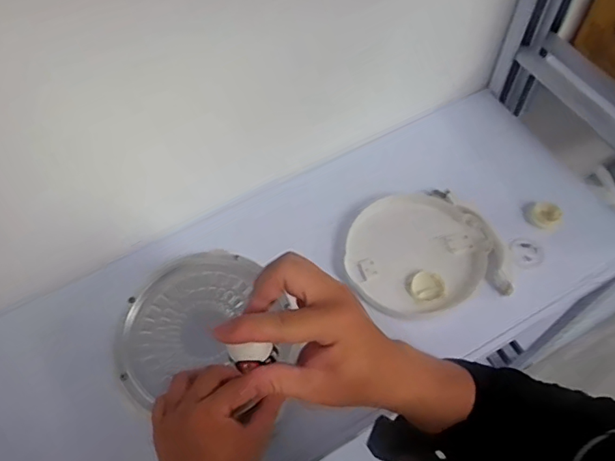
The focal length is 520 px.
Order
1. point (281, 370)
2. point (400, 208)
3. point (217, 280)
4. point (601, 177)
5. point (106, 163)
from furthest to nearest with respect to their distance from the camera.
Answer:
point (601, 177) → point (400, 208) → point (106, 163) → point (217, 280) → point (281, 370)

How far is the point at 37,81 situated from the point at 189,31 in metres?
0.213

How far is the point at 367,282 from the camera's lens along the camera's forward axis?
0.780m

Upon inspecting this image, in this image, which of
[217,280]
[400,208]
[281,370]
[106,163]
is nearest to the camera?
[281,370]

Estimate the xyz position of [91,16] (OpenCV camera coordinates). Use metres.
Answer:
(-0.288, -0.285, 0.693)

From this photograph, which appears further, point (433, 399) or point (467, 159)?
point (467, 159)

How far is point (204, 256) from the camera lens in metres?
0.580

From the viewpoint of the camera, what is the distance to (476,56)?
91.5cm

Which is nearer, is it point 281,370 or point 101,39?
point 281,370

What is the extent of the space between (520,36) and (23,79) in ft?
2.515

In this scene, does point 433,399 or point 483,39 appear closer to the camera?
point 433,399

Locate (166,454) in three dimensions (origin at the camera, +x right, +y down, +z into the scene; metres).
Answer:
(-0.129, 0.204, 0.474)

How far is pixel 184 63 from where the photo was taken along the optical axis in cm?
73.9

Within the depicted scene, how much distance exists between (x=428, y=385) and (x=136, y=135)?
22.08 inches

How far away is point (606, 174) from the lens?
146.2 centimetres

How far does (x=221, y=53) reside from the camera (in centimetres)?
73.8

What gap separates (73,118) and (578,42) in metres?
0.886

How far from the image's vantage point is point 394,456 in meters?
0.461

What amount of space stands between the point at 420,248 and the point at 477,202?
0.231m

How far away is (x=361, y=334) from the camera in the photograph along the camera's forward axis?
0.362m

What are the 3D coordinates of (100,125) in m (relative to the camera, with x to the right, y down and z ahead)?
(-0.295, -0.149, 0.738)

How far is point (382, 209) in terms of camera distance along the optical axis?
0.826 meters

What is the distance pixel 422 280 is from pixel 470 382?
348 millimetres
